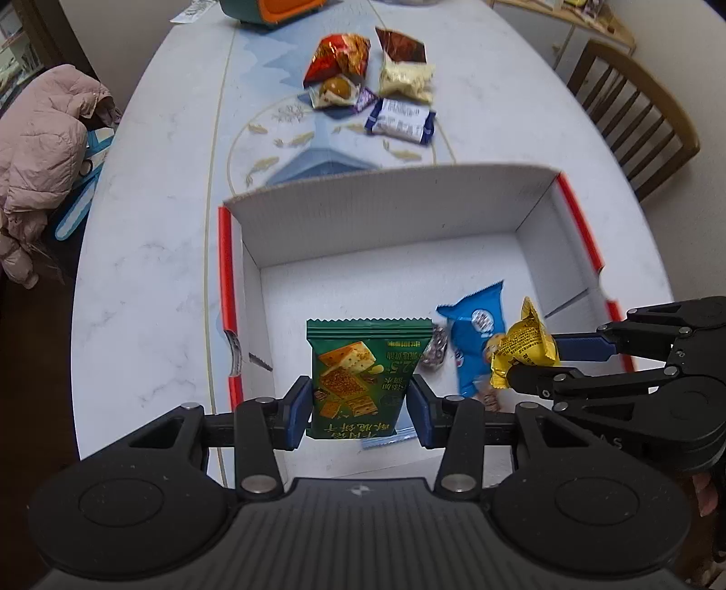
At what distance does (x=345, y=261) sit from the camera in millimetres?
323

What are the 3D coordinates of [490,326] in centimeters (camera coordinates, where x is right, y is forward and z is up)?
(10.8, 26.7, -1.9)

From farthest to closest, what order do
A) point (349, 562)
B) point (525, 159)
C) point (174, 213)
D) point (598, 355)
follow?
point (525, 159)
point (174, 213)
point (598, 355)
point (349, 562)

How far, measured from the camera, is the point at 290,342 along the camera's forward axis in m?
0.299

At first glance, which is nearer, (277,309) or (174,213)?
(277,309)

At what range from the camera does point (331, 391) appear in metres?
0.146

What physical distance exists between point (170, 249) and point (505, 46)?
69.2 cm

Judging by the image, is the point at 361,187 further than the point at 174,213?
No

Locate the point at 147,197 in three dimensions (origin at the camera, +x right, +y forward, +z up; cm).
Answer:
(-26.4, 35.0, 13.1)

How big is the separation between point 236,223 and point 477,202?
7.98 inches

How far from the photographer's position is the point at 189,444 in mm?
73

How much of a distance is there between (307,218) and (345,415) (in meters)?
0.164

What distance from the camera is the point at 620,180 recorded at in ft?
1.261

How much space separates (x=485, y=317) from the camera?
0.268m

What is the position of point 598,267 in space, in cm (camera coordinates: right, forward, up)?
(18.7, 21.7, 2.8)

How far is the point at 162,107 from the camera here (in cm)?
40.6

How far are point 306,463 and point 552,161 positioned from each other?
470 mm

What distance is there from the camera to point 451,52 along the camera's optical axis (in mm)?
462

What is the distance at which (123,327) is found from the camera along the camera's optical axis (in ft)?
0.976

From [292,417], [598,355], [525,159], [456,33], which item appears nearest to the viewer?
[292,417]

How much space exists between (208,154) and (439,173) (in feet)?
0.973

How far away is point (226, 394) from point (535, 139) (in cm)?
50.0

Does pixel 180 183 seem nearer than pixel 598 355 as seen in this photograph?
No
